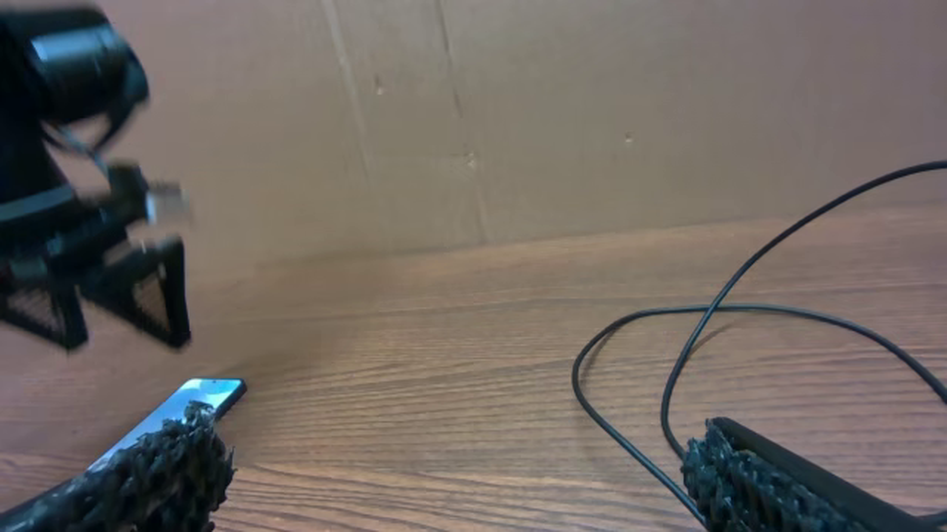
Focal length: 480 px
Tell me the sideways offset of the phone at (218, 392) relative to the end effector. Should be 9.3 inches to the left.
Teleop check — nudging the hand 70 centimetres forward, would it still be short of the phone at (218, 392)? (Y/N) N.
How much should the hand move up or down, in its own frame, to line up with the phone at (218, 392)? Move 8.8 inches down.
